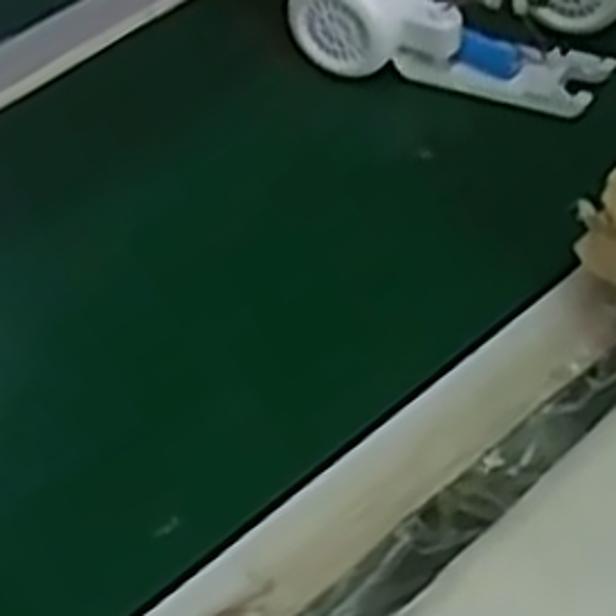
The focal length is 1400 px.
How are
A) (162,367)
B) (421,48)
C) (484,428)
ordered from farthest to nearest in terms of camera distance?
(162,367) → (421,48) → (484,428)

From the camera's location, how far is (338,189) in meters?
0.759

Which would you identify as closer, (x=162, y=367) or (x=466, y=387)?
(x=466, y=387)

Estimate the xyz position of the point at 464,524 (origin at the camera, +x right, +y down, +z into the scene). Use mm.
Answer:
(56, 78, 501)

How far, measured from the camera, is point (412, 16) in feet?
2.264

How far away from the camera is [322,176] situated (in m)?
0.762

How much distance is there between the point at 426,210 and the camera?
2.388 ft

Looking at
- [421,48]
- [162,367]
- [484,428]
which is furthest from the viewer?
[162,367]

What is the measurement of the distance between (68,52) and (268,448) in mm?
246

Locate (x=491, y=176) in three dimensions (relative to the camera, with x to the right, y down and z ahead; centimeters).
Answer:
(9.2, -6.6, 70.9)

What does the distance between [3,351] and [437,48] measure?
32.7cm

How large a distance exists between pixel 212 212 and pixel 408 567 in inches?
13.65

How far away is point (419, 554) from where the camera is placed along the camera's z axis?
49.6 cm

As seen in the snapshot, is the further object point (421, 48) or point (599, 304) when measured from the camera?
point (421, 48)

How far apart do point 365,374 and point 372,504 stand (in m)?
0.248

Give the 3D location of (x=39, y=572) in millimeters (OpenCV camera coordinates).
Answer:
(-159, 157, 827)

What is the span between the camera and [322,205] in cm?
76.4

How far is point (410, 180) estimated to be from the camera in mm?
730

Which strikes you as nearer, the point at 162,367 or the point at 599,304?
the point at 599,304

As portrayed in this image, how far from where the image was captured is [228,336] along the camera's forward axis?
0.799m

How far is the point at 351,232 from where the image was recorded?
758 mm

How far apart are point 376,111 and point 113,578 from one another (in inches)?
12.48

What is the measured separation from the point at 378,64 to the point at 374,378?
17.2cm
